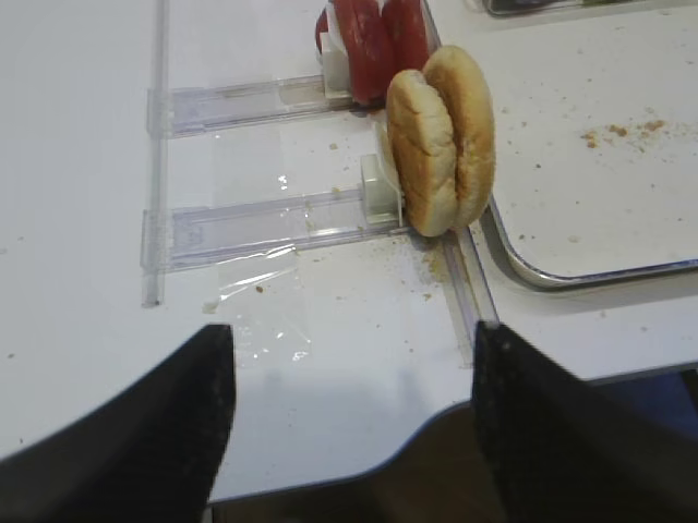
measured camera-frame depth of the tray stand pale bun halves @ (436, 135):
24 cm
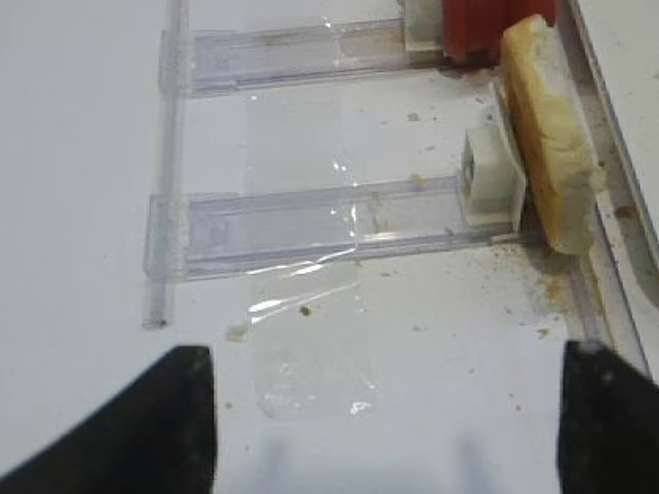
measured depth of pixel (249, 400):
29 cm
